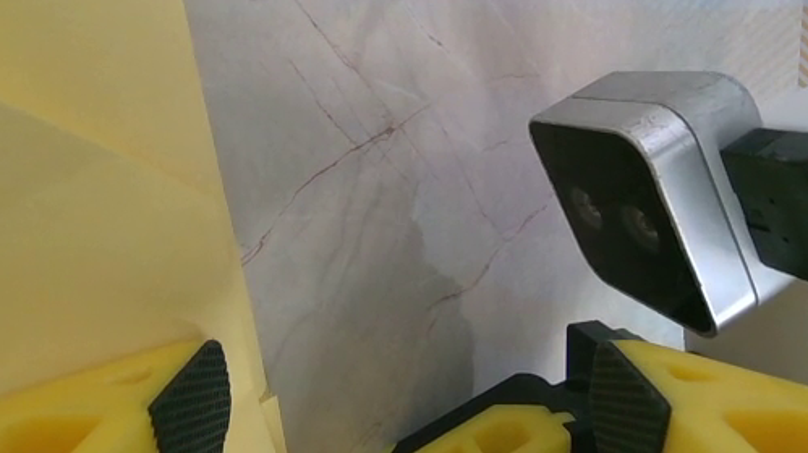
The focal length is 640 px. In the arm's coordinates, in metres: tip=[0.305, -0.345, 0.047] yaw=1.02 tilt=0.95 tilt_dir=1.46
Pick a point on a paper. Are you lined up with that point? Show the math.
Paper: pixel (25, 68)
Spot straight below the gripper: (277, 327)
Error right in the picture ≈ -0.038 m
Error up in the picture ≈ 0.045 m
Picture right, in the arm's axes = (cos(yaw), sin(yaw)) = (cos(1.02), sin(1.02)) = (0.523, 0.852)
Picture up, in the arm's axes = (-sin(yaw), cos(yaw)) = (-0.852, 0.523)
Move = error right × picture right + error up × picture up = -0.038 × (0.523, 0.852) + 0.045 × (-0.852, 0.523) = (-0.058, -0.009) m
Goal = tip + move = (0.305, -0.345) + (-0.058, -0.009) = (0.247, -0.354) m
Distance to move = √((-0.058)² + (-0.009)²) = 0.059 m
Lined up (within 0.02 m)? 0.059 ≥ 0.02, so no
